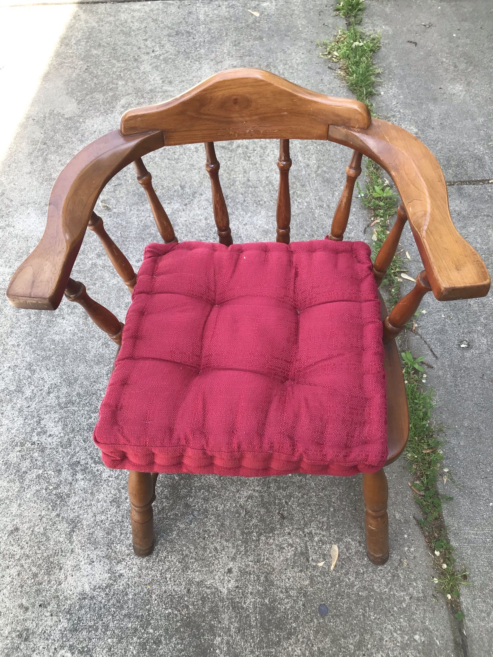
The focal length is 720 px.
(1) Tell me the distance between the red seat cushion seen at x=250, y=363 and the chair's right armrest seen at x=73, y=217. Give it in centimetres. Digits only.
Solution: 31.8
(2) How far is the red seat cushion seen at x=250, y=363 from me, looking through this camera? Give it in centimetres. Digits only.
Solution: 104.1
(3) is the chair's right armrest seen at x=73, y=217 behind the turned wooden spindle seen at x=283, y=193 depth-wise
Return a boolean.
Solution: false
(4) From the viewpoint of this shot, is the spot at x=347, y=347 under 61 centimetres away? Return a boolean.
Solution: false
